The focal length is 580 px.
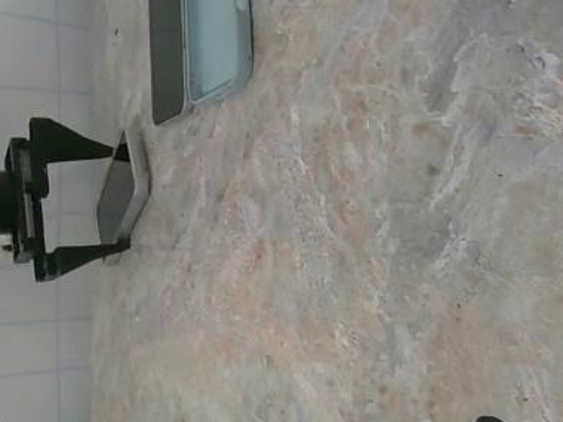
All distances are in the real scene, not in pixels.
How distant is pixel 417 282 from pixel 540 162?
66mm

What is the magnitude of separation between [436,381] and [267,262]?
5.06 inches

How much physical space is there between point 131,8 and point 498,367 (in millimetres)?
468

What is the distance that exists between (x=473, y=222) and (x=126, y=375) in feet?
1.422

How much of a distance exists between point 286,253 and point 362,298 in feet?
0.208

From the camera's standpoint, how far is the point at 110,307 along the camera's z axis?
0.601m

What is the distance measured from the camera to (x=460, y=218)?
0.213 meters

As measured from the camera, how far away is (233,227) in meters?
0.361

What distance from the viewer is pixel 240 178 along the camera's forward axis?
0.352 meters

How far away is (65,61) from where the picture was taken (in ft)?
2.376

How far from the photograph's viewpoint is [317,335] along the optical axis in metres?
0.285

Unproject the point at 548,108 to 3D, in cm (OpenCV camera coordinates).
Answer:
(8.1, -3.1, 18.6)

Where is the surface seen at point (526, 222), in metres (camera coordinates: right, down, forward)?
(0.077, 0.004, 0.191)

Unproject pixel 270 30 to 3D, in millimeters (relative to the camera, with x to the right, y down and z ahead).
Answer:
(-7, -99, 324)

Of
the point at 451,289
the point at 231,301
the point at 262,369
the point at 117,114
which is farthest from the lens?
the point at 117,114

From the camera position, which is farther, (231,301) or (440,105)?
(231,301)

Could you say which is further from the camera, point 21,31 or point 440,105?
point 21,31

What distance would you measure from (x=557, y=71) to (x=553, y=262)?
5.7 cm

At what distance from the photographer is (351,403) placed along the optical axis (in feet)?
0.860

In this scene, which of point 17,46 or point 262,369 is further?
point 17,46

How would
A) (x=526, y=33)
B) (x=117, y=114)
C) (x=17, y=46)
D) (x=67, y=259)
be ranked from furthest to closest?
(x=17, y=46), (x=117, y=114), (x=67, y=259), (x=526, y=33)

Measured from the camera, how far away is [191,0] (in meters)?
0.404

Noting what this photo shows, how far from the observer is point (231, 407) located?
1.188 ft
